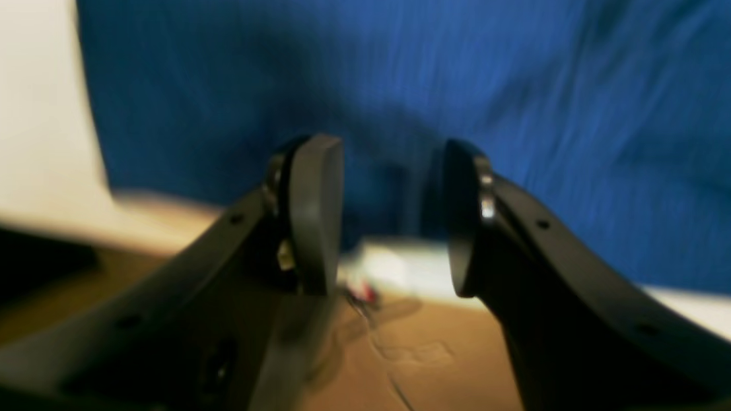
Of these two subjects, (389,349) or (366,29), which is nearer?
(366,29)

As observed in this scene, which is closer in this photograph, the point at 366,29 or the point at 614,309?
the point at 614,309

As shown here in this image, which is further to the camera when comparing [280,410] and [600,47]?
[280,410]

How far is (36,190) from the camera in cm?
21.6

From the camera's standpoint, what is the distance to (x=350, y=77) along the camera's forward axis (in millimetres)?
171

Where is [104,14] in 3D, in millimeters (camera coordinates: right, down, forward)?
(-124, -91, 176)

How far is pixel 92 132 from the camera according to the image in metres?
0.198

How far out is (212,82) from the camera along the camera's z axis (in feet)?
0.587

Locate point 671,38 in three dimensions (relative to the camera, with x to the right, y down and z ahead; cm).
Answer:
(13.6, -7.4, 14.9)

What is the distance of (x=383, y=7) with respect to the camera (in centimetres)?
15.9

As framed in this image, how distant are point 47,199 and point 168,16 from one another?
0.431 ft

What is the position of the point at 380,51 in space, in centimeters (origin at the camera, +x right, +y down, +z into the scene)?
(0.7, -7.1, 16.5)

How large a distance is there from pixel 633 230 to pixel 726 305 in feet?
0.252

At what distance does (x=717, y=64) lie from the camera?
150 mm

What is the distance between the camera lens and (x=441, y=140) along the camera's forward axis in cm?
17.5

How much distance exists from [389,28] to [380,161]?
6.2cm

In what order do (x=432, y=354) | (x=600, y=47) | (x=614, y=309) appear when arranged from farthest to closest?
(x=432, y=354) → (x=600, y=47) → (x=614, y=309)

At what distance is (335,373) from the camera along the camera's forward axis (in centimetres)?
23.1

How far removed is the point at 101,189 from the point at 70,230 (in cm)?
3.6

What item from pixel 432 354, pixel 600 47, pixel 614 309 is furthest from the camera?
pixel 432 354

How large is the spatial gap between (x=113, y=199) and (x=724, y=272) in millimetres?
336

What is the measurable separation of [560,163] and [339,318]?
14.9 cm

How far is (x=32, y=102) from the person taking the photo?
0.200 meters
